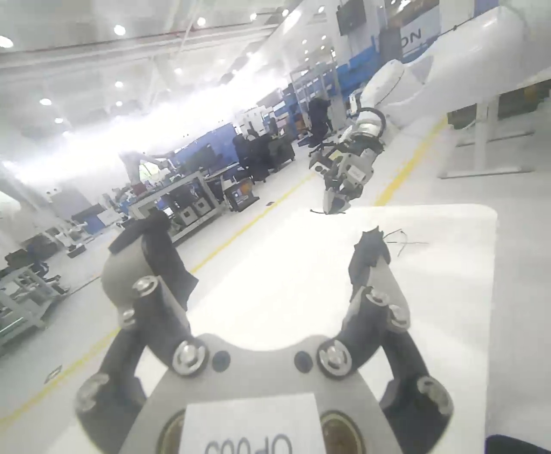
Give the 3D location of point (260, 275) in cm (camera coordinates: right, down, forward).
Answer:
(-1.3, 15.6, 59.8)

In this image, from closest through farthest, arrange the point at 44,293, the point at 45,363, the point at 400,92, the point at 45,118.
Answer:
1. the point at 400,92
2. the point at 45,363
3. the point at 44,293
4. the point at 45,118

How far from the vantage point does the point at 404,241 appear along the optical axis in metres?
0.467

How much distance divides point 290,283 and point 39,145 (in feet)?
28.374

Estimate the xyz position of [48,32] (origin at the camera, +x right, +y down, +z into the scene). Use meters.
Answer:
(-4.618, -4.130, 4.090)

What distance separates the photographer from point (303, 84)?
5768 millimetres

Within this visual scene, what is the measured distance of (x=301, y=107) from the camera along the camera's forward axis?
229.73 inches

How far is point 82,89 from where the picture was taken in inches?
218.97

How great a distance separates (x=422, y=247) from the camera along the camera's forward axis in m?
0.432

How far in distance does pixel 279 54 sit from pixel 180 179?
6206mm

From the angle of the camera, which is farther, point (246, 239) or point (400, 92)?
point (246, 239)

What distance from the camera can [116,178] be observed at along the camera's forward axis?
6404mm

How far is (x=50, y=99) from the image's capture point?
5.359 meters

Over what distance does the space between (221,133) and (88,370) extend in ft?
14.737

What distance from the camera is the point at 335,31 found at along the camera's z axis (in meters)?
5.419

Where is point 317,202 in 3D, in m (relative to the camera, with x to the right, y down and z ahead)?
(0.669, -0.288, 2.417)

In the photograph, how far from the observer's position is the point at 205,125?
21.582ft

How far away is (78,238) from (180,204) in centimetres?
513.0

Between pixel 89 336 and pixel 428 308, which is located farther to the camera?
pixel 89 336

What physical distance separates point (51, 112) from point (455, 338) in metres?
9.014

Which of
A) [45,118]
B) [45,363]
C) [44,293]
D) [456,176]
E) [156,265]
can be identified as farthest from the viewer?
[45,118]

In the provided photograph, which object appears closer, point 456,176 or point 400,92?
point 400,92

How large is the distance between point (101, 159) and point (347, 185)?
820.0 cm
